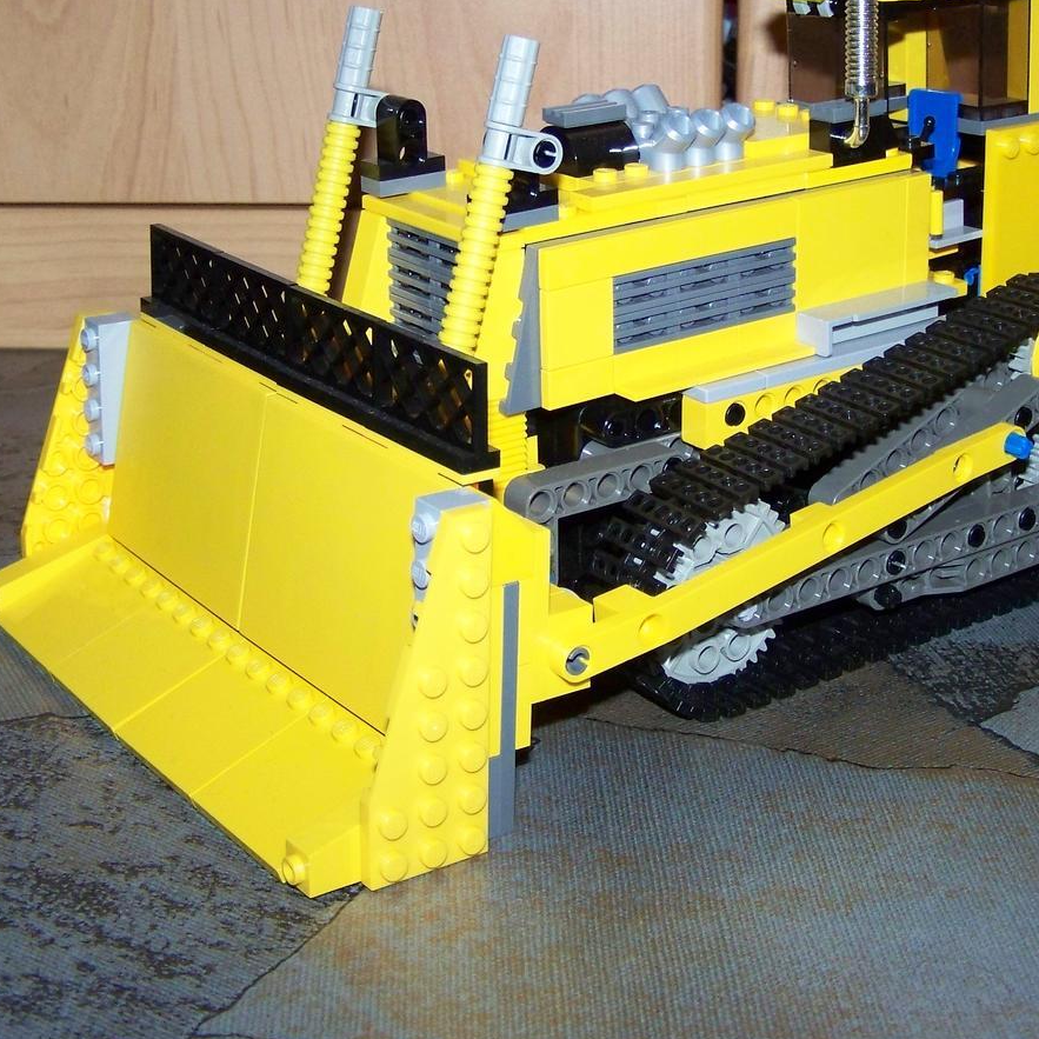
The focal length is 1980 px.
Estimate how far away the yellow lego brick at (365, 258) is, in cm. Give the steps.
Edge pixels: (380, 214), (360, 310)
True size ~ 2.1 cm
Apparent size = sqrt((380 - 360)**2 + (310 - 214)**2) = 98 px
Distance = focal length * true size / apparent size = 1980 * 2.1 / 98 = 42.4 cm
